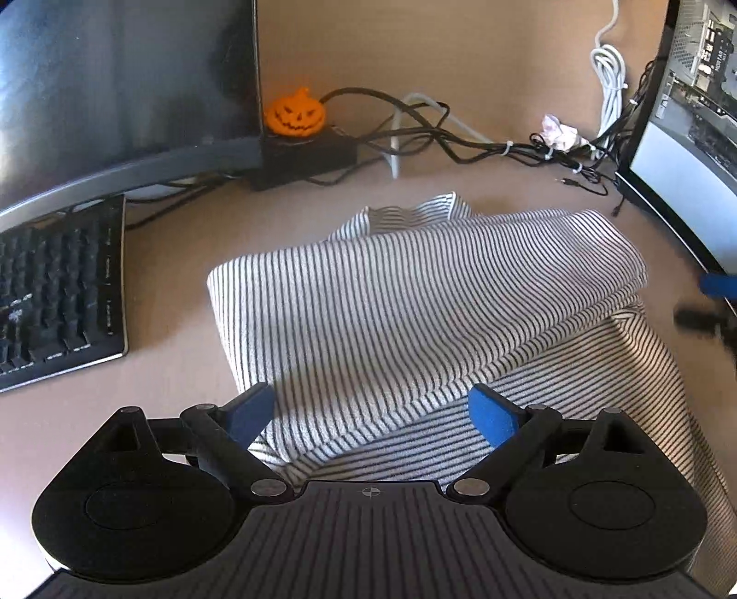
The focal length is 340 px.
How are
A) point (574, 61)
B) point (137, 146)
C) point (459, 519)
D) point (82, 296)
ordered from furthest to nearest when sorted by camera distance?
point (574, 61) > point (82, 296) > point (137, 146) > point (459, 519)

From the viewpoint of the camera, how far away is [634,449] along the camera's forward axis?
65mm

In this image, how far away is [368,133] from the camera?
35.2cm

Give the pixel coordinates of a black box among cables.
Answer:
(307, 163)

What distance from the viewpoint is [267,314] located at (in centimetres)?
17.7

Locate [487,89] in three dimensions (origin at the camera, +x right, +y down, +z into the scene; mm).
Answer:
(138, -256, 334)

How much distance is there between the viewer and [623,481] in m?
0.050

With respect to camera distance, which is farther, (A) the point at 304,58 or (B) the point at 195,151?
(A) the point at 304,58

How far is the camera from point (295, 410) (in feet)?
0.486

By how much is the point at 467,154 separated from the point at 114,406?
1.299 ft

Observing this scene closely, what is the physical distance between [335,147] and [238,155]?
0.162 m

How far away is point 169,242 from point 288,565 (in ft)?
0.905

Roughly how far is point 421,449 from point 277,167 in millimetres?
262

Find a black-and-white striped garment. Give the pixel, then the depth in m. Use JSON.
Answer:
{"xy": [414, 313], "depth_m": 0.180}

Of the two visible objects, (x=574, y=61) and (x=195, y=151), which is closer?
(x=195, y=151)

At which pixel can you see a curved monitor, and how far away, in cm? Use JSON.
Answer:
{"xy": [115, 87], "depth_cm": 11.4}

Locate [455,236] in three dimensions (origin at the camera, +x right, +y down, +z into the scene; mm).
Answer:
(54, -43, 211)

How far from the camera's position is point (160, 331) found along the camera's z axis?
19.6 centimetres

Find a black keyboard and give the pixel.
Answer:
(49, 285)

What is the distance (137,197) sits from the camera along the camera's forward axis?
0.266 metres

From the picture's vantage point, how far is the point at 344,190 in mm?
303
